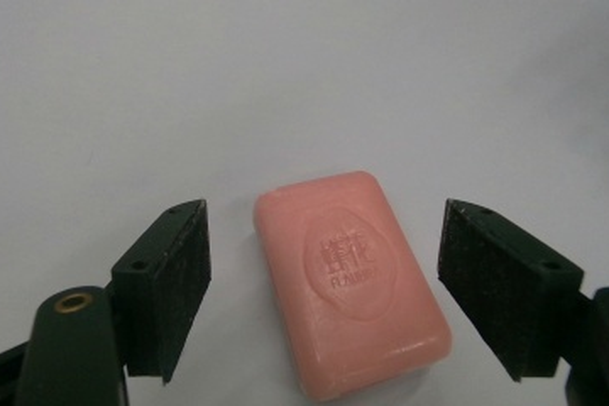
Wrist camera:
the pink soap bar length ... 74 millimetres
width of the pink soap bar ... 50 millimetres
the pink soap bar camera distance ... 119 millimetres
